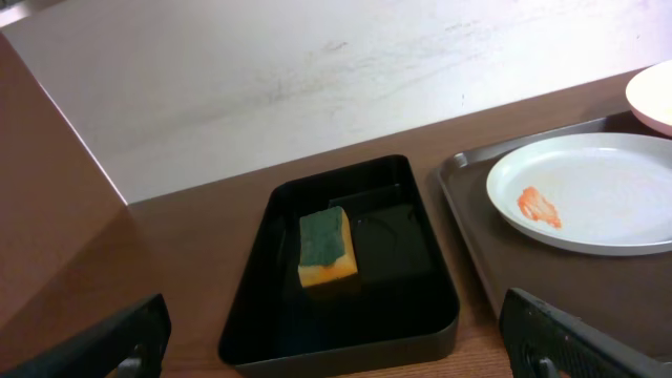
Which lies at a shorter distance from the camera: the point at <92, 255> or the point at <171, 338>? The point at <171, 338>.
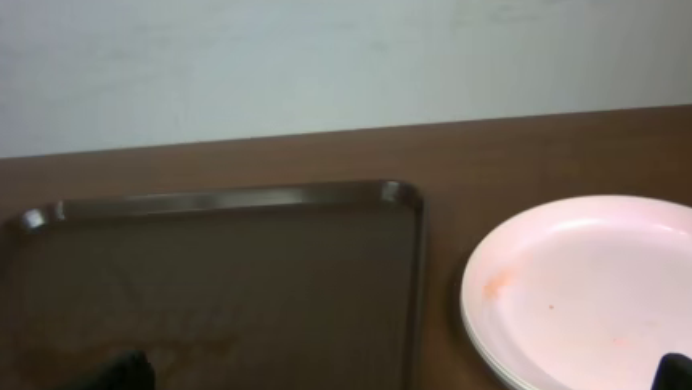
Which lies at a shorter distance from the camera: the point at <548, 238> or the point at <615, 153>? The point at <548, 238>.
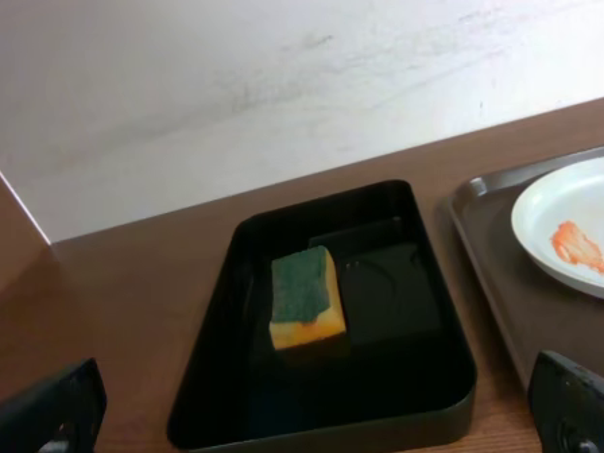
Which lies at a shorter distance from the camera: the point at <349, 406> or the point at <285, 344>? The point at <349, 406>.
